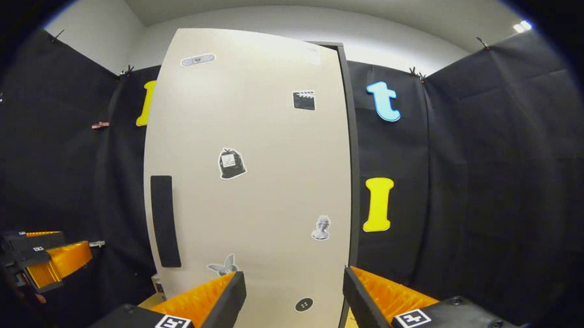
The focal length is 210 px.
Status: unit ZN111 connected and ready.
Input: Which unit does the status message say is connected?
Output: Unit ZN111
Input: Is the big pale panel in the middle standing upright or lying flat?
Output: It is standing upright.
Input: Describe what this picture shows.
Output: A wide-angle view past orange and black gripper fingers shows a large cream panel with small grey stickers on it, surrounded by black fabric with coloured letter shapes attached.
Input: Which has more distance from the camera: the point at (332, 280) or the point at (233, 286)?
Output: point at (332, 280)
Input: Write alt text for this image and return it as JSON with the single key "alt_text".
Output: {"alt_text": "Cream door-like panel dotted with grey stickers, with black curtains on both sides and orange gripper fingers in front"}
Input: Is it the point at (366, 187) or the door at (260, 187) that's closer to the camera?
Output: door at (260, 187)
